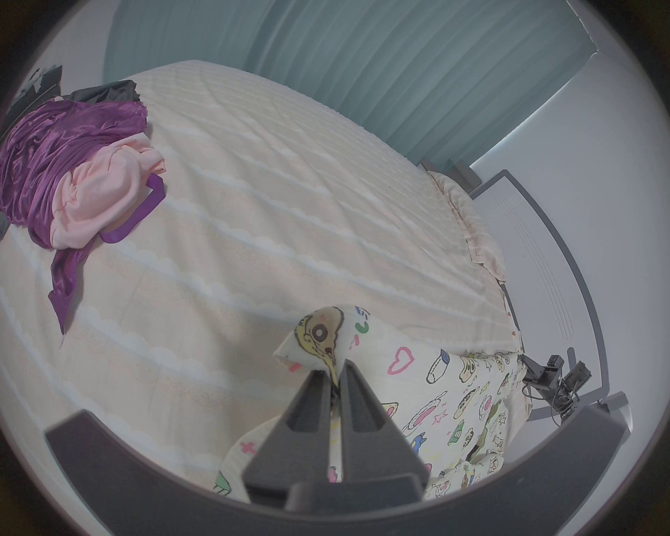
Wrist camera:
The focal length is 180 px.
Prompt: Depth-wise, the point at (328, 156) or the point at (252, 373): which comes first?
Response: The point at (252, 373)

Prompt: At what distance from the camera does the point at (283, 119) appear?
Response: 40.7 cm

Prompt: Give me the depth of the point at (236, 349).
Response: 14.2 cm

Prompt: Measure the straight-line distance from the point at (482, 232) to the point at (236, 349).
Response: 98.2 cm

Prompt: Can you measure the point at (232, 267) to the point at (252, 373)?
Response: 10.7 cm

Prompt: distance from camera to the point at (482, 232)?
Response: 68.7 cm

